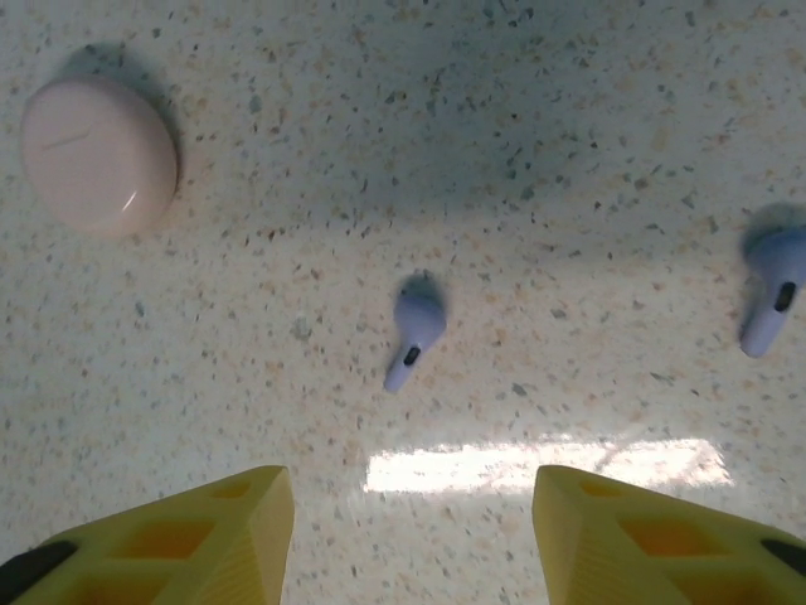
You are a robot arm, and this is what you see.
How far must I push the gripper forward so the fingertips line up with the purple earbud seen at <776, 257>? Close to 4.1 centimeters.
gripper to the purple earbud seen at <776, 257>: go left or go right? Right, that's it.
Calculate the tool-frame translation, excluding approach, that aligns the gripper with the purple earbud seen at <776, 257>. It's 8.6 centimeters right and 3.2 centimeters up.
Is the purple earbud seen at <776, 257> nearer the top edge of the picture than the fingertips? Yes.
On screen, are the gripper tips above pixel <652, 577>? Yes.
